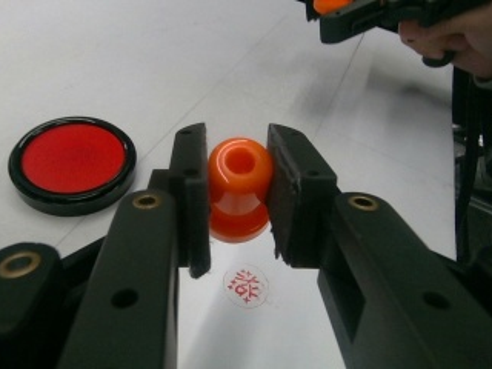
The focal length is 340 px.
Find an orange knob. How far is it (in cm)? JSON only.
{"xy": [239, 157], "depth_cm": 9.4}
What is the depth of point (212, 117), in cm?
25.3
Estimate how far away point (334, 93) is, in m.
0.304
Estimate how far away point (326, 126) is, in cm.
26.8
